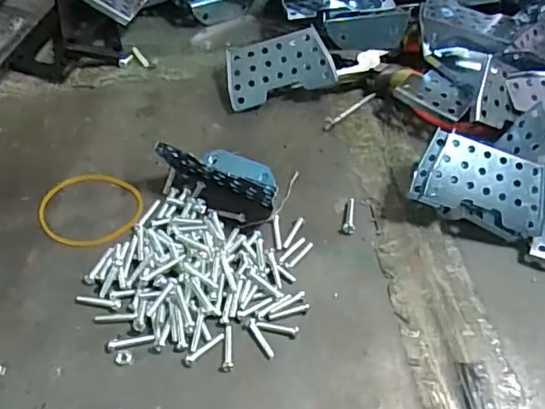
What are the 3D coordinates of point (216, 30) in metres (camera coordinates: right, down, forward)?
(-0.043, -0.134, 0.420)

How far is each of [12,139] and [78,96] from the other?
53mm

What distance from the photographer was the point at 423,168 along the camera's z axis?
31.5 centimetres

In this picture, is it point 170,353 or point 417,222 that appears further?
point 417,222

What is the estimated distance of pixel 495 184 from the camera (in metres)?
0.319

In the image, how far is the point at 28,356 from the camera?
270 millimetres

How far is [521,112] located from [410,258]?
12.4 centimetres

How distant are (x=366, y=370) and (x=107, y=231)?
0.162 meters

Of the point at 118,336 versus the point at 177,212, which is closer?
the point at 118,336

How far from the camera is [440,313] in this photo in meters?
0.298

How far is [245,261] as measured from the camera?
0.976ft

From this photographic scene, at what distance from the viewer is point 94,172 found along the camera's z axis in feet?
1.104

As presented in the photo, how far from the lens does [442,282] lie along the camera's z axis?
1.018ft

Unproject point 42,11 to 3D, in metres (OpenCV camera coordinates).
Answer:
(-0.169, -0.142, 0.401)

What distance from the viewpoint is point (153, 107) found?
37.1 centimetres

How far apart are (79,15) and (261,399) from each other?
30.1 centimetres

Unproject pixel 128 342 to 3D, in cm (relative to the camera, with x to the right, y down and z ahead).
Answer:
(-7.3, 7.0, 27.6)

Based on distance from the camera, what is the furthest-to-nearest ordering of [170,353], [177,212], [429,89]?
[429,89] → [177,212] → [170,353]

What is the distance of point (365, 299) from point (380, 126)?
0.433ft

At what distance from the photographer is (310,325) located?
288mm

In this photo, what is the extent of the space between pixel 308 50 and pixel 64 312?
22.9 centimetres

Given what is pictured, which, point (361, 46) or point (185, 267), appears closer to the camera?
point (185, 267)

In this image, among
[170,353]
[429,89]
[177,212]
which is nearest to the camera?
[170,353]
